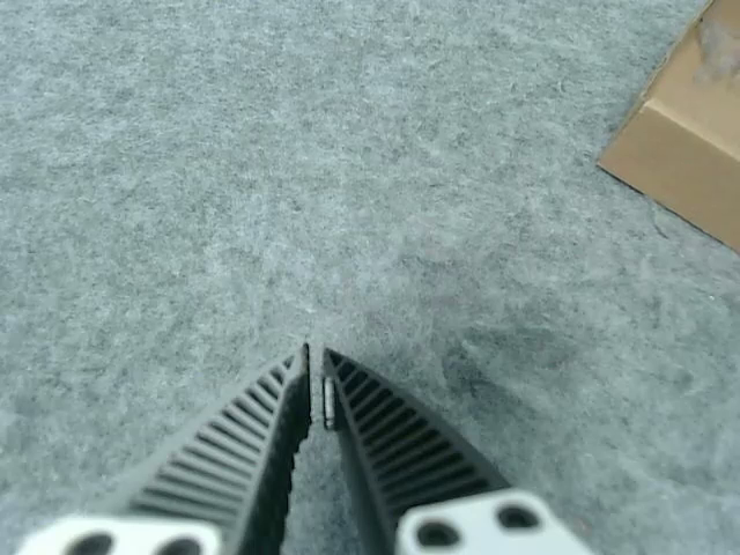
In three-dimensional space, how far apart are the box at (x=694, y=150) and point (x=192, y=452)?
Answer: 202 mm
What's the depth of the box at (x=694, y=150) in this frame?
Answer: 197 mm
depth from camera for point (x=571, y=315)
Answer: 197 mm
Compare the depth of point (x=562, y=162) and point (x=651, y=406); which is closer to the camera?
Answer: point (x=651, y=406)
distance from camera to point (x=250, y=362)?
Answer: 173 mm
